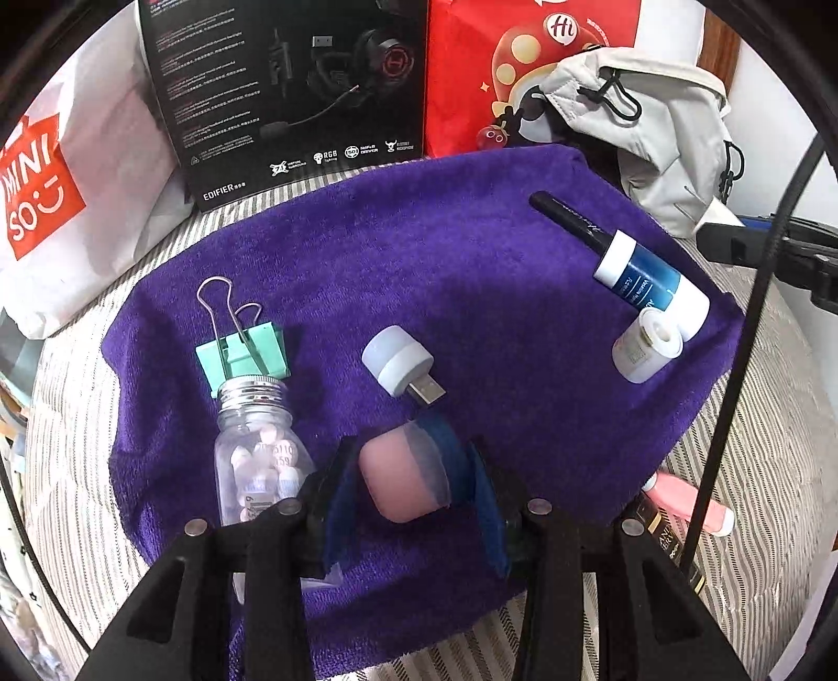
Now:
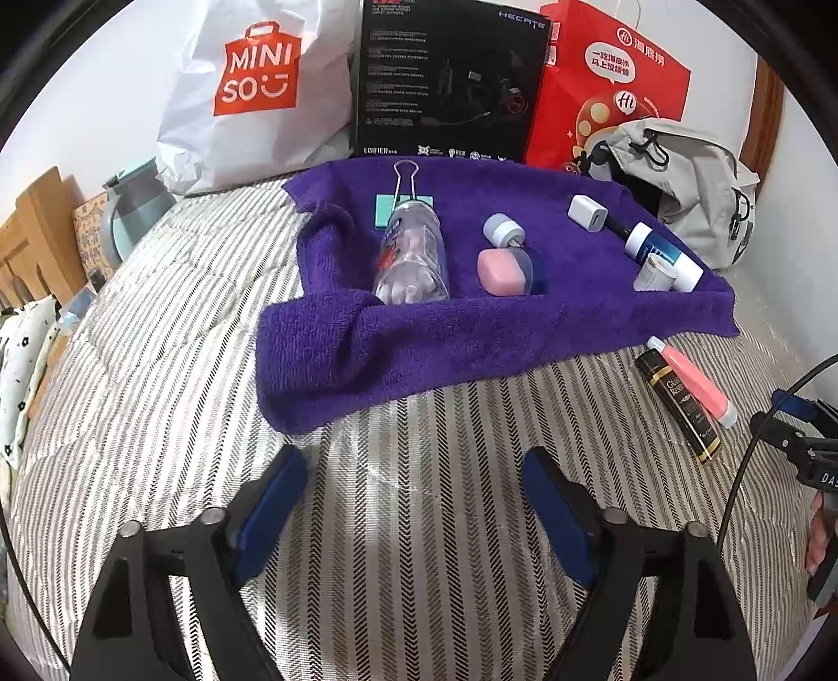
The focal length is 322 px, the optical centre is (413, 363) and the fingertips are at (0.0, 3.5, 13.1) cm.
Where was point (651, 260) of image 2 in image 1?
[643, 329]
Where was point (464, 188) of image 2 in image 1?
[333, 237]
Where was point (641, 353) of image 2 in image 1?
[629, 502]
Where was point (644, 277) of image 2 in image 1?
[633, 356]
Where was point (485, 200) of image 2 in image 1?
[370, 248]
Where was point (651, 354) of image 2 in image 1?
[640, 500]
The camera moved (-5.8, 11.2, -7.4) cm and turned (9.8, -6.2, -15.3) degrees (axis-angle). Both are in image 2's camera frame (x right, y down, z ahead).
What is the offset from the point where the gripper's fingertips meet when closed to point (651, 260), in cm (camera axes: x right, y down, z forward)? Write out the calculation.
Match in image 1: (643, 329)
Lens distortion: too large to triangulate
Depth: about 18.2 cm
Right of the camera: about 17.6 cm
Down from the camera: about -7.7 cm
From the fingertips = (right, down, depth) - fingertips = (17.6, -7.7, 18.2) - (0.0, 3.5, 13.1) = (17.6, -11.2, 5.1) cm
Between the fingers? no
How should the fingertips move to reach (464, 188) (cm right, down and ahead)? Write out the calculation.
Match in image 1: (333, 237)
Lens distortion: too large to triangulate
Depth: about 26.5 cm
Right of the camera: about 4.7 cm
Down from the camera: about -16.2 cm
From the fingertips = (right, down, depth) - fingertips = (4.7, -16.2, 26.5) - (0.0, 3.5, 13.1) = (4.7, -19.7, 13.4) cm
Between the fingers? no
